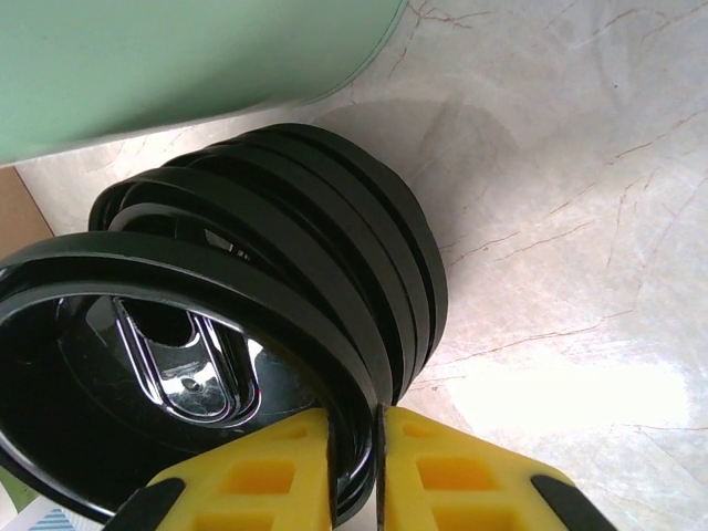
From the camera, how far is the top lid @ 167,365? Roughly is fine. 106 millimetres
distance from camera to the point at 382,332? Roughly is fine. 98 millimetres
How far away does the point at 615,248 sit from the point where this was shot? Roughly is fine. 105 millimetres
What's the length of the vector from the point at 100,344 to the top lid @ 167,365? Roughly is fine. 17 millimetres
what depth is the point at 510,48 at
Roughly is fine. 99 millimetres
